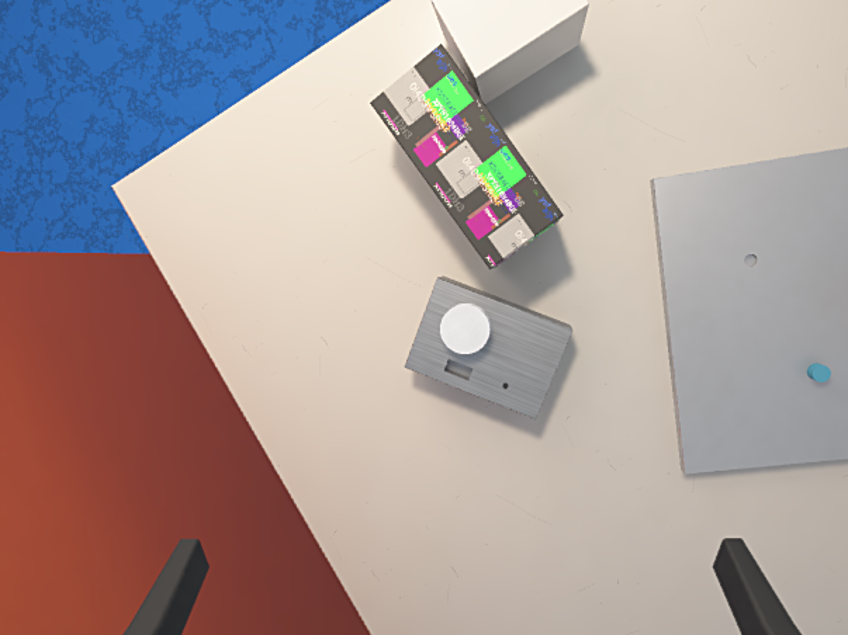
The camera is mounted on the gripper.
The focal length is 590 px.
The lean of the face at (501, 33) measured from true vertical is 90 deg.
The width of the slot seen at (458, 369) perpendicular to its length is 0.009 m.
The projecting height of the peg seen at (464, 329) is 0.013 m.
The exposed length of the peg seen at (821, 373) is 0.008 m.
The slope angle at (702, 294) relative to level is 0 deg.
